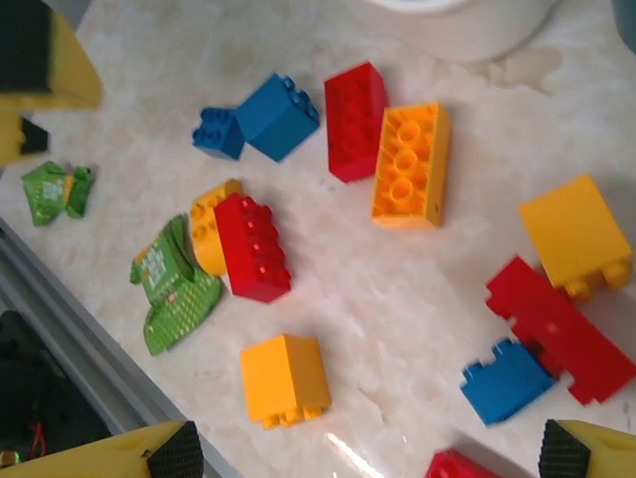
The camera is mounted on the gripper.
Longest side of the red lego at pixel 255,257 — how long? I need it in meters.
0.066 meters
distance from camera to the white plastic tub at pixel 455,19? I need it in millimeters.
213 millimeters
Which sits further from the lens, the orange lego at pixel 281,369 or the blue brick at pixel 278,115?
the blue brick
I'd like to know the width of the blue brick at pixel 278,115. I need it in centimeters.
4.7 centimeters
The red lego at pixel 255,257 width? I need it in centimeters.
3.4 centimeters
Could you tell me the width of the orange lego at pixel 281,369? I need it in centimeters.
4.3 centimeters
